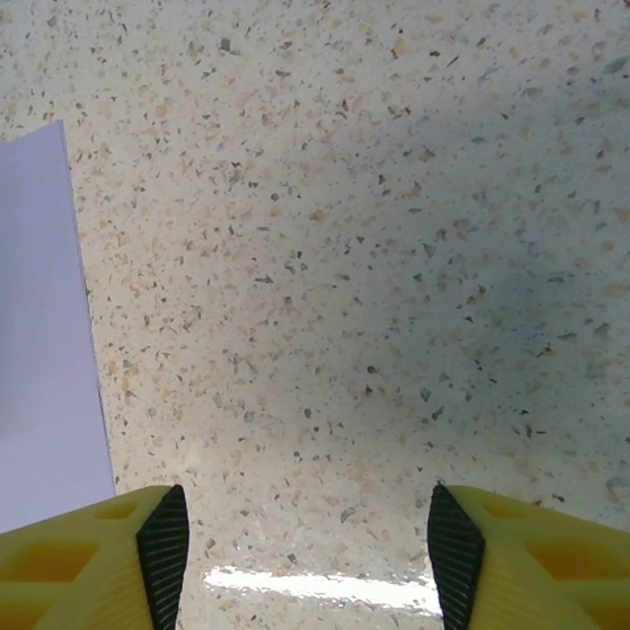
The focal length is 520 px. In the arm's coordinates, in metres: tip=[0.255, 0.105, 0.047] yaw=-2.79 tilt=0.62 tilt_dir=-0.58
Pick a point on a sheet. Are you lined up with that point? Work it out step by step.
Sheet: at (3, 328)
Where the gripper would land if lowered vertically: (369, 459)
Offset right in the picture ≈ -0.134 m
Offset up in the picture ≈ 0.035 m
Picture right, in the arm's axes = (cos(yaw), sin(yaw)) = (cos(-2.79), sin(-2.79)) = (-0.939, -0.344)
Picture up, in the arm's axes = (-sin(yaw), cos(yaw)) = (0.344, -0.939)
Move = offset right * picture right + offset up * picture up = -0.134 * (-0.939, -0.344) + 0.035 * (0.344, -0.939) = (0.138, 0.013) m
New position = tip + move = (0.255, 0.105) + (0.138, 0.013) = (0.393, 0.118) m
Length of the move = sqrt(0.138^2 + 0.013^2) = 0.139 m
Lined up (within 0.02 m)? 0.139 >= 0.02, so no
